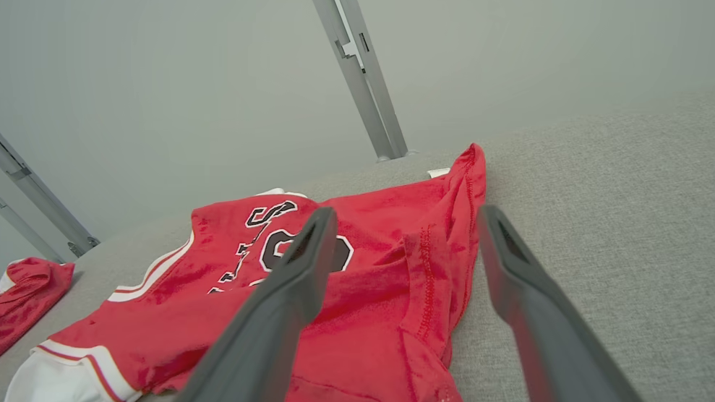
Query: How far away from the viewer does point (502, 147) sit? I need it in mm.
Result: roughly 402 mm
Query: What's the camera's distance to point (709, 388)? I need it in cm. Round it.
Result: roughly 15 cm
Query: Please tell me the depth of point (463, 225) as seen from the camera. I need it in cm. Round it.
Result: roughly 26 cm
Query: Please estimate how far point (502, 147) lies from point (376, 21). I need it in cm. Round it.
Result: roughly 40 cm
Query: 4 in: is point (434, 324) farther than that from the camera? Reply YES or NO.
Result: YES
